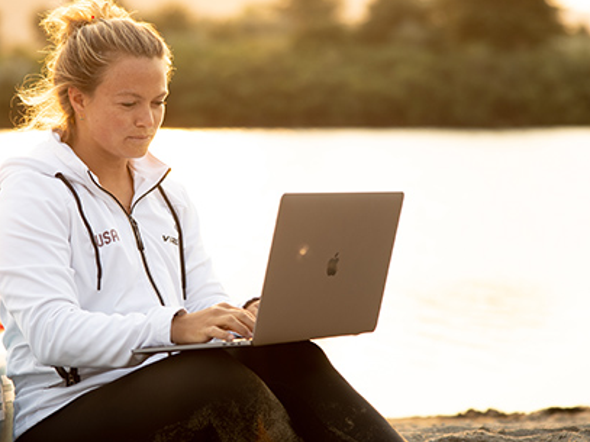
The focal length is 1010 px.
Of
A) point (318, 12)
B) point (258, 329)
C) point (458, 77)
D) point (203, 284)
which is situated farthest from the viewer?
point (318, 12)

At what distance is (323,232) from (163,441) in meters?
0.65

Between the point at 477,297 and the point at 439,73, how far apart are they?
36.2 meters

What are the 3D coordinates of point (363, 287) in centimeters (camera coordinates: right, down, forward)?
(17, 17, 263)

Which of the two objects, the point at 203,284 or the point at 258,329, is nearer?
the point at 258,329

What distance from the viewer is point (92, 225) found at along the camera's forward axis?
257cm

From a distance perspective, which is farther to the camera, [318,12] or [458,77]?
[318,12]

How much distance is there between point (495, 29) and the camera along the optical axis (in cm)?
4715

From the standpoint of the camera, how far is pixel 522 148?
89.8ft

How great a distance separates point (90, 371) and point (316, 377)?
0.57 m

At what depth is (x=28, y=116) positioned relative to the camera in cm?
303

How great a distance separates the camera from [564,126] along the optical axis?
4092cm

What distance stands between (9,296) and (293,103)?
40146 millimetres

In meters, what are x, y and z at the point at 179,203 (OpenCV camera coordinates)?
(-0.34, -0.05, 2.93)

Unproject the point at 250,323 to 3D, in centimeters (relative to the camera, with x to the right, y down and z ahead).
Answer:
(-11, 25, 247)

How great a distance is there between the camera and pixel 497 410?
444cm

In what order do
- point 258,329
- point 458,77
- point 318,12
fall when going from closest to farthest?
1. point 258,329
2. point 458,77
3. point 318,12

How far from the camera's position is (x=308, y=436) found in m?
2.55

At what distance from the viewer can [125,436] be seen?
245cm

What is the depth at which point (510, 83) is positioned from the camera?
42197mm

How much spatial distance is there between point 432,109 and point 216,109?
8971 millimetres

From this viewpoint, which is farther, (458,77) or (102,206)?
(458,77)

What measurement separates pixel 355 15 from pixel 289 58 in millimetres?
7542
